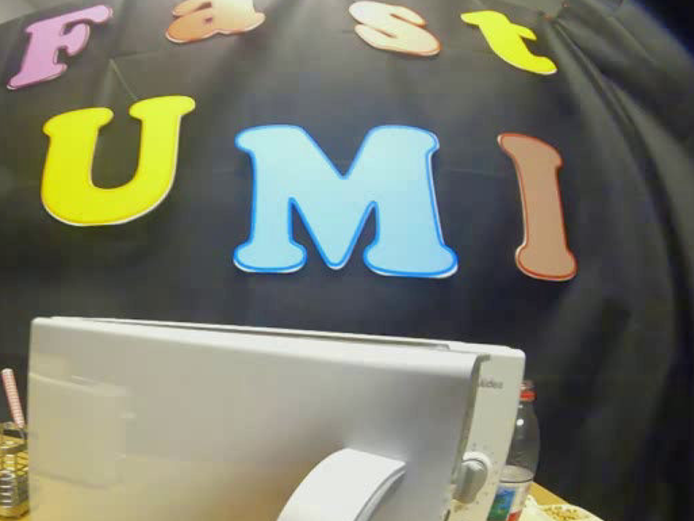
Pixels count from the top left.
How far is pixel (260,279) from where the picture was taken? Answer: about 67 cm
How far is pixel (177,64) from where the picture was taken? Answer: about 81 cm
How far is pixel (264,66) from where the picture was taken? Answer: about 81 cm
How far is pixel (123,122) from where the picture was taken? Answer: about 74 cm
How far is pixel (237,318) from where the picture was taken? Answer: about 65 cm
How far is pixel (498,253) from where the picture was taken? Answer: about 72 cm
